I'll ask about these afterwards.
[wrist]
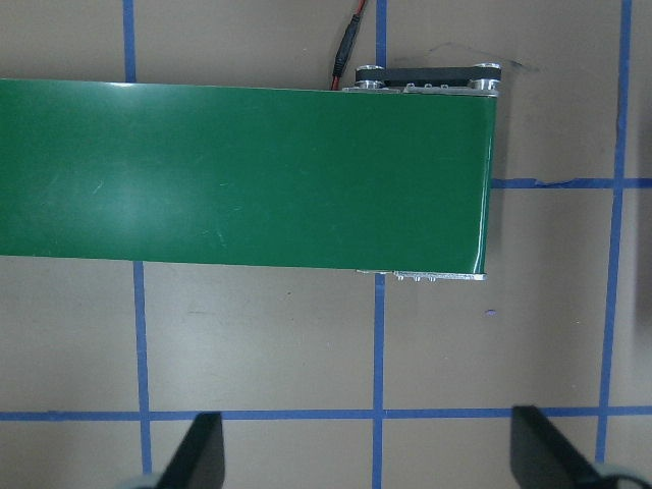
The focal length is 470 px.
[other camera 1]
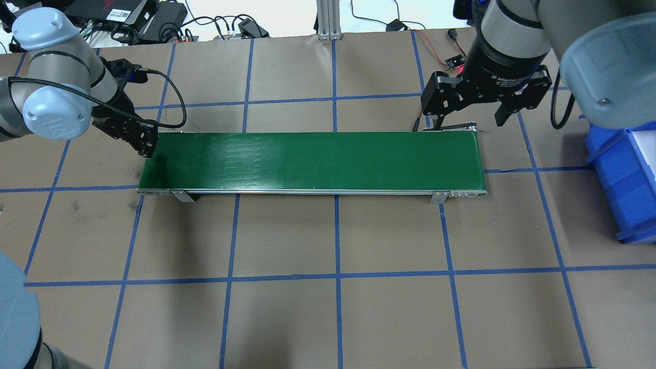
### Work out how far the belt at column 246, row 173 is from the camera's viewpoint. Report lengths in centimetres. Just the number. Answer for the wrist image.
40.4

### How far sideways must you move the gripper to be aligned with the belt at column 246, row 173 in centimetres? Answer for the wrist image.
8.4 to the left

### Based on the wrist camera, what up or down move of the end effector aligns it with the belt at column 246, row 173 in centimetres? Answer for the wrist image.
9.6 up

